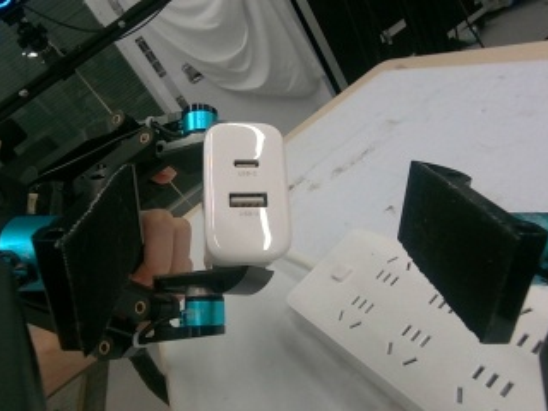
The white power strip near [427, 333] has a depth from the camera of 21 centimetres.
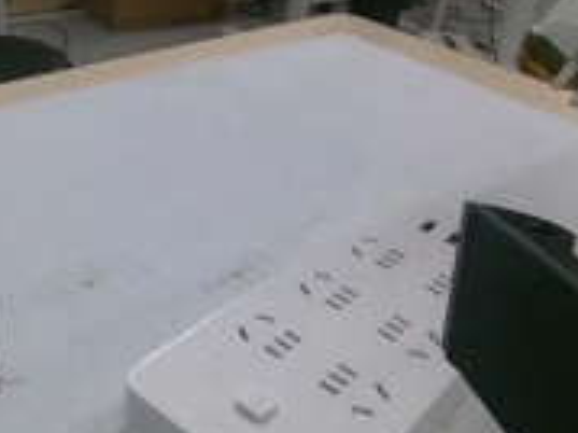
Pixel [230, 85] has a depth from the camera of 57 centimetres.
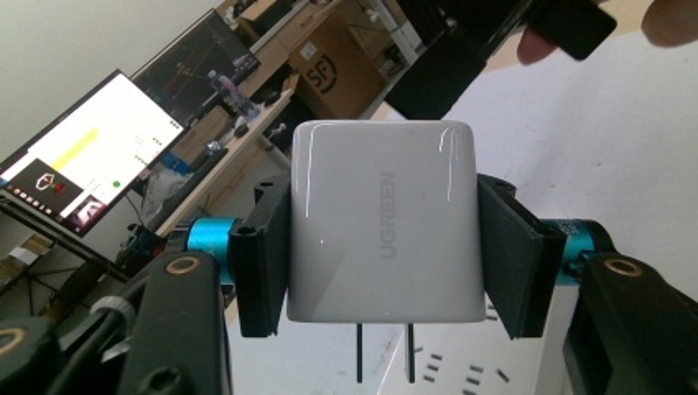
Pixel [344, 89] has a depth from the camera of 264 centimetres.
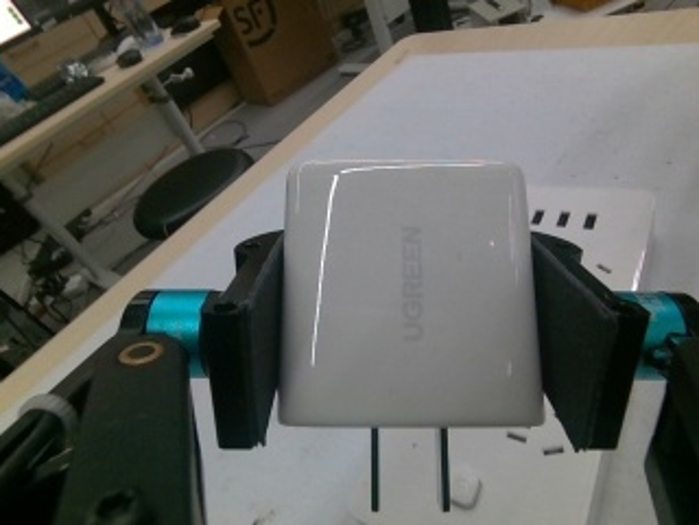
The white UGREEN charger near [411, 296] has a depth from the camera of 8 centimetres.
